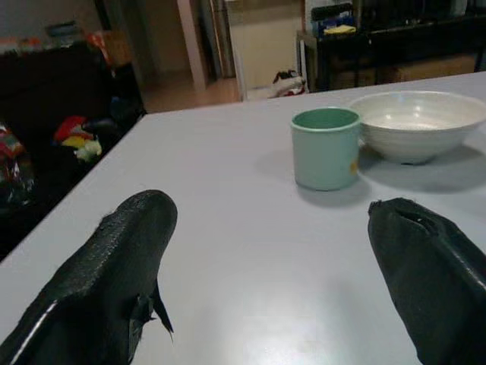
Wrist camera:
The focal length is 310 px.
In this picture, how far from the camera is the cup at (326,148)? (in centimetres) 33.6
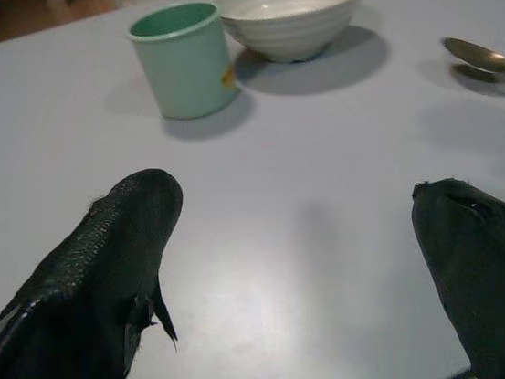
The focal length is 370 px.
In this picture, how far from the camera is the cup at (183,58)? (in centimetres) 28.4
